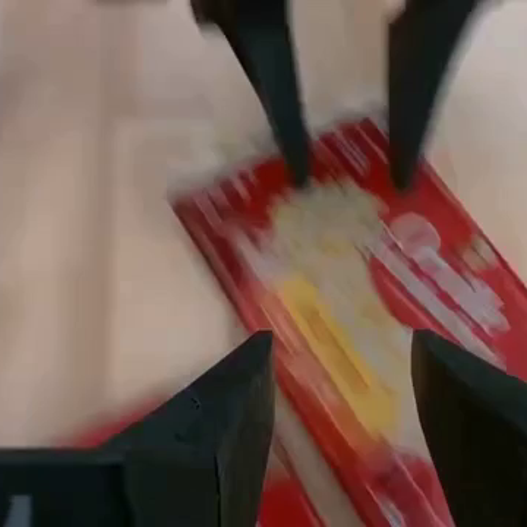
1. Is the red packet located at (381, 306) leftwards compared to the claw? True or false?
false
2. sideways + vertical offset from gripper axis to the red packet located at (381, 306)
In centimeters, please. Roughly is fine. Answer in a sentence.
The in-plane displacement from the gripper axis to the red packet located at (381, 306) amounts to 2 centimeters to the right and 2 centimeters down.
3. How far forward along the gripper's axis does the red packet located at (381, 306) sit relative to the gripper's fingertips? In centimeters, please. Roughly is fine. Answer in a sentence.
Projected onto the approach axis, the distance from the fingertips to the red packet located at (381, 306) comes to 6 centimeters.
